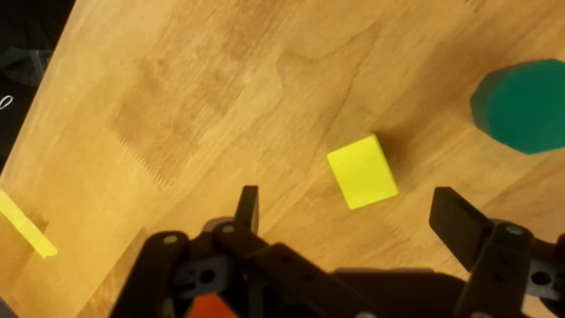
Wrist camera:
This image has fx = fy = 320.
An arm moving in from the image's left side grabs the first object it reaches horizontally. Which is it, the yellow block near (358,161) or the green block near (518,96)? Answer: The yellow block
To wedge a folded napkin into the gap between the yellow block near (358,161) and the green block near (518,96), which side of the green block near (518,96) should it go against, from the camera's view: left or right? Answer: Left
